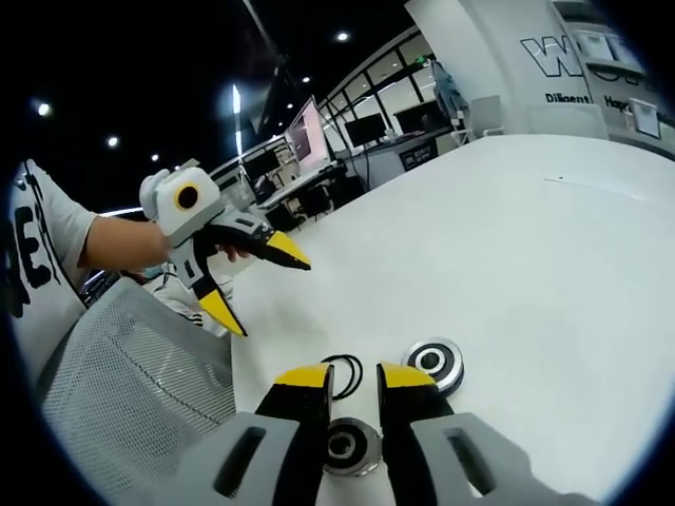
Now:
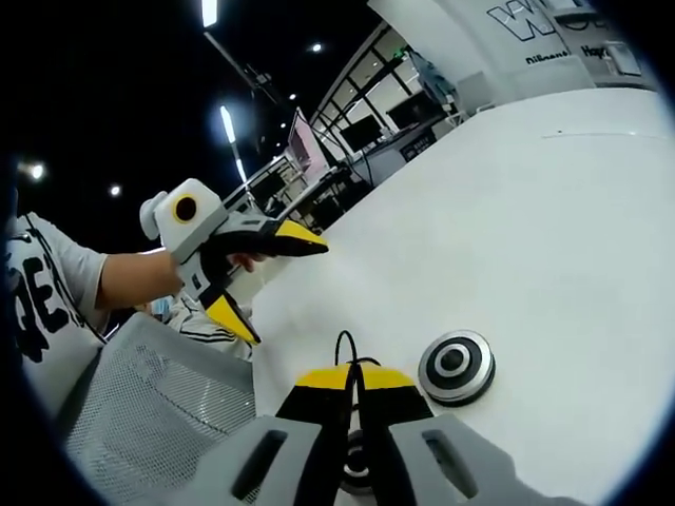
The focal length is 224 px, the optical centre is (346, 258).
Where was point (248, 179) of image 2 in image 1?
[243, 153]
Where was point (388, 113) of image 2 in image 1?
[396, 115]
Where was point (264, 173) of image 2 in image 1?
[260, 149]
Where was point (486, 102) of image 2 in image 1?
[495, 127]
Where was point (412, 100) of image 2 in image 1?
[423, 108]
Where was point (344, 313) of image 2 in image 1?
[321, 310]
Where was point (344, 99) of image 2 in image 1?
[355, 92]
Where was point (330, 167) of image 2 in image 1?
[328, 161]
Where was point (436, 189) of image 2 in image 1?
[429, 206]
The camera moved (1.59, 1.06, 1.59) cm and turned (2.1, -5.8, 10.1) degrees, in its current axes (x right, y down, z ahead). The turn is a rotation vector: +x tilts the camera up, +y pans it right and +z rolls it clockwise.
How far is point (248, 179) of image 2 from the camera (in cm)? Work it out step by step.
Match in image 1: (243, 153)
Lens distortion: too large to triangulate
Depth: about 447.2 cm
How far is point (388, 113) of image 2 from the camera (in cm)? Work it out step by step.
Match in image 1: (396, 115)
Lens distortion: too large to triangulate
Depth: about 299.0 cm
